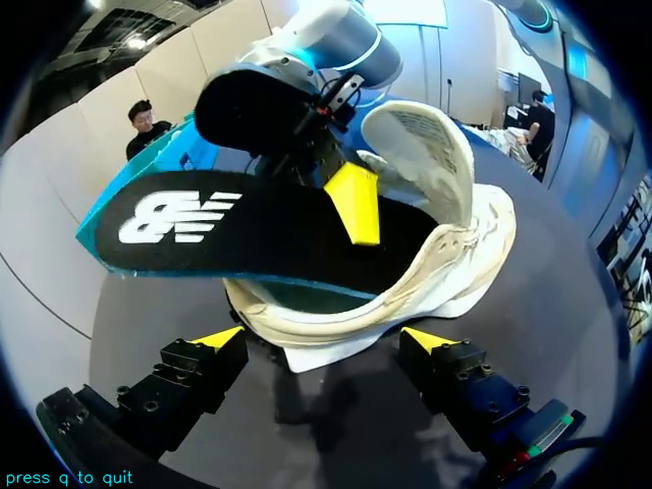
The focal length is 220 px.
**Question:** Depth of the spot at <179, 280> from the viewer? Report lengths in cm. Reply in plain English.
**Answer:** It's 25.9cm away.

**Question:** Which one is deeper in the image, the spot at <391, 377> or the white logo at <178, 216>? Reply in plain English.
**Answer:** Looks like the spot at <391, 377>.

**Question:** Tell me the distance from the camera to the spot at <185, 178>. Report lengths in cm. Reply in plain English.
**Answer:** I'd estimate 7.5cm.

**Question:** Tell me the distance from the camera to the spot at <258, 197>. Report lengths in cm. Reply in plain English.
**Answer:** 8.9cm from the camera.

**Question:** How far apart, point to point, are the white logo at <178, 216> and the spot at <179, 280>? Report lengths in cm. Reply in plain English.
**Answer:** roughly 25.3cm

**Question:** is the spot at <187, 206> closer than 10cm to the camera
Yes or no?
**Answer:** yes

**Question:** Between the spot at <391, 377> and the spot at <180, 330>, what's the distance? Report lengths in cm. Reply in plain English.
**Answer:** I get 23.9cm.

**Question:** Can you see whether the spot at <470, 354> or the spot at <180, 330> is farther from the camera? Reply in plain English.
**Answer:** the spot at <180, 330>

